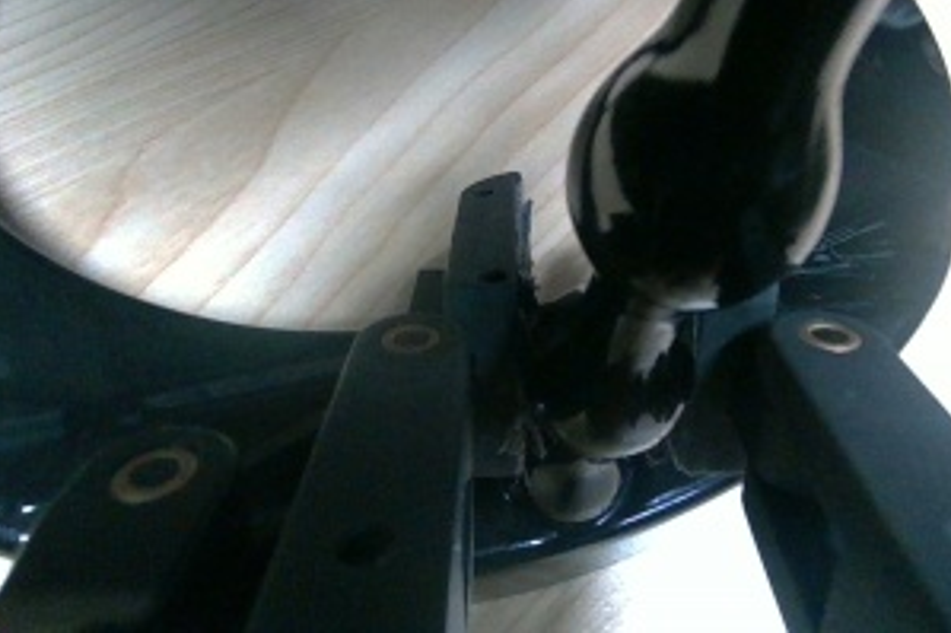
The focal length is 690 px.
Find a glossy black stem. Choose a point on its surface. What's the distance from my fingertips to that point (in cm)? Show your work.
Where the fingertips would meet: pixel (593, 263), depth ≈ 11.2 cm
Glossy black stem: pixel (707, 144), depth ≈ 6.2 cm
Ahead = object depth - fingertip depth = 6.2 - 11.2 = -5.0 cm
Right of the fingertips ≈ 0.6 cm
Down from the fingertips ≈ -1.2 cm
Total distance = sqrt(ahead^2 + right^2 + down^2) = sqrt((-5.0)^2 + 0.6^2 + (-1.2)^2) = 5.2 cm
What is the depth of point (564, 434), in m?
0.087
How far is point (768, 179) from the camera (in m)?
0.063
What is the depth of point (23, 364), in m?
0.098
